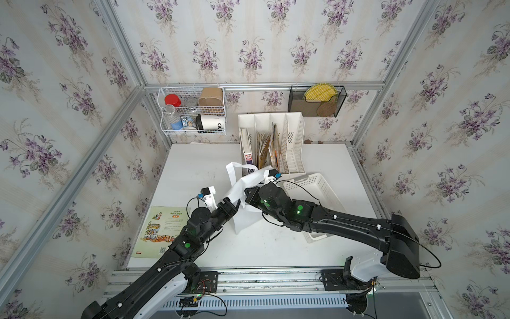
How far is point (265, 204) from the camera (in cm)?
54.8
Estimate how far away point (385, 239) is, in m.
0.425
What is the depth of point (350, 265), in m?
0.652
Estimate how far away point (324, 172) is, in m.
1.083
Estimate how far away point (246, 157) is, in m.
0.857
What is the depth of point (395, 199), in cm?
94.8
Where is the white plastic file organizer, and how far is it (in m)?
(276, 139), 0.902 m
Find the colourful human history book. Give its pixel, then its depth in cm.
(274, 141), 92.3 cm
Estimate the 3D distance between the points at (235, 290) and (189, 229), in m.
0.358
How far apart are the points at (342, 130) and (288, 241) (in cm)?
76.6
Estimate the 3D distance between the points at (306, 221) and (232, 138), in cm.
83.9
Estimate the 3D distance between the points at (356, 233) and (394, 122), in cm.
74.3
